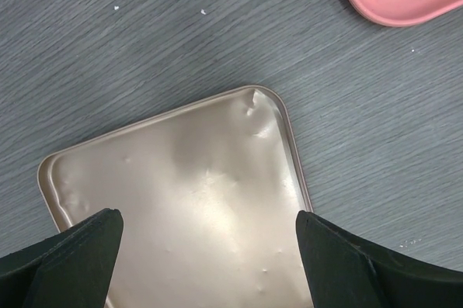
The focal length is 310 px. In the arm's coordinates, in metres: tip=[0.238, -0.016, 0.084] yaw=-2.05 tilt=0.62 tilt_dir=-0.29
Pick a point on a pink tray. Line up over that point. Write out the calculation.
Pink tray: pixel (388, 8)
Where the gripper would land: (222, 178)
Error right in the image ≈ 0.095 m
Error up in the image ≈ 0.107 m
Image right, in the arm's axes = (cos(yaw), sin(yaw)) = (cos(-2.05), sin(-2.05)) = (-0.461, -0.887)
Image up, in the arm's axes = (-sin(yaw), cos(yaw)) = (0.887, -0.461)
Move = error right * image right + error up * image up = 0.095 * (-0.461, -0.887) + 0.107 * (0.887, -0.461) = (0.051, -0.134) m
New position = tip + move = (0.238, -0.016) + (0.051, -0.134) = (0.289, -0.150) m
Length of the move = sqrt(0.051^2 + (-0.134)^2) = 0.143 m
Lined up already (within 0.02 m)? 0.143 >= 0.02, so no
